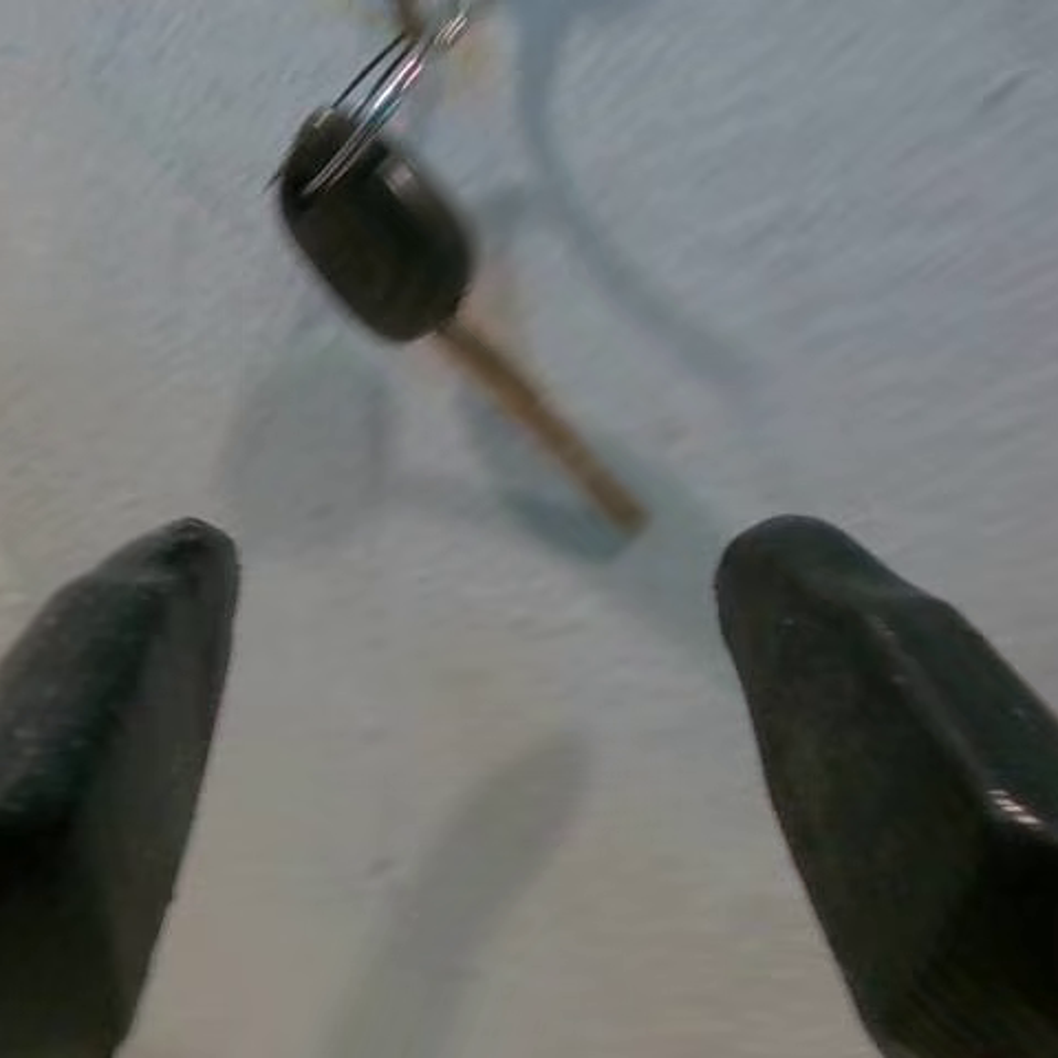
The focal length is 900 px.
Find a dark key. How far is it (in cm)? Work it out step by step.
Position in the image: (386, 241)
Edges: (294, 148), (454, 309)
Size in pixels = √((454 − 294)² + (309 − 148)²) = 227 px
Real size ≈ 3.5 cm
Depth = focal length × real size ÷ size in pixels = 900 × 3.5 ÷ 227 = 13.9 cm
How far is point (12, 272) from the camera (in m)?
0.25
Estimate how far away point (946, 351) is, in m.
0.12
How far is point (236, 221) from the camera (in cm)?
19.3
